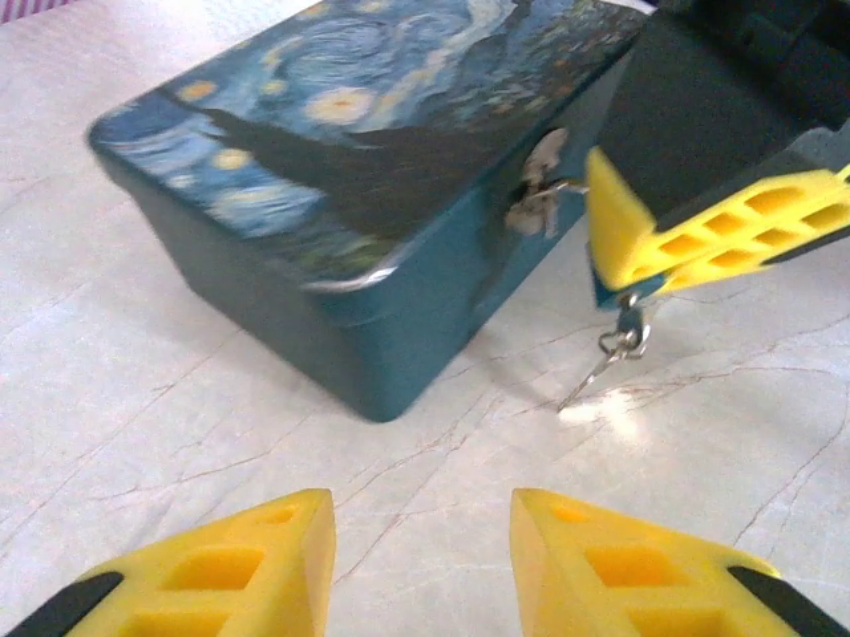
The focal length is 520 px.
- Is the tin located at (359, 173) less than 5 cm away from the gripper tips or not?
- No
